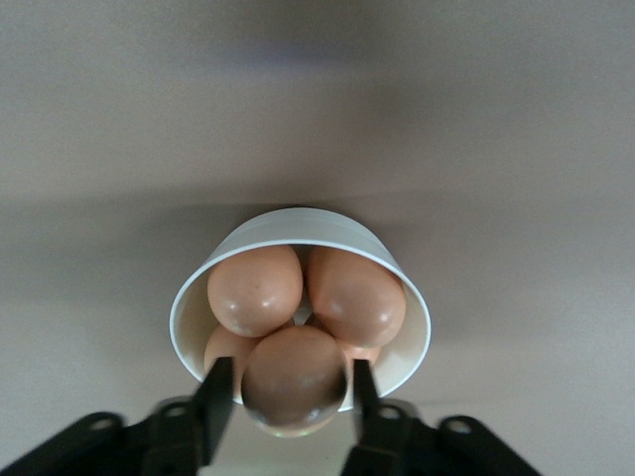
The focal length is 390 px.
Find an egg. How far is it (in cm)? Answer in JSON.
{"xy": [254, 287], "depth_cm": 15.6}
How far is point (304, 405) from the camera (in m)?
0.14
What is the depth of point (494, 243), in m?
0.21
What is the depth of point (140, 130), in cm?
17.1
